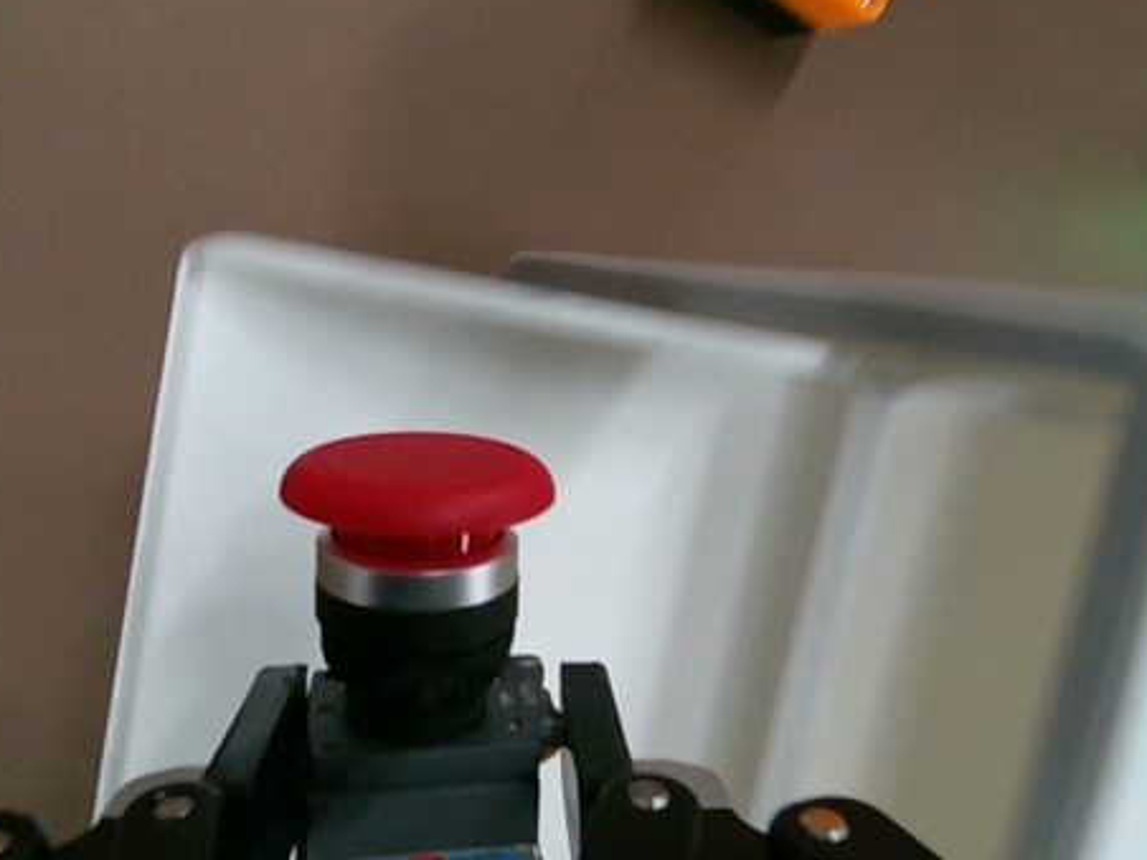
The span of the button at pixel (417, 483) along its longest direction is 0.04 meters.
Comparing how far the button at pixel (417, 483) and the white drawer at pixel (694, 430) are from the camera, the farther is the white drawer.
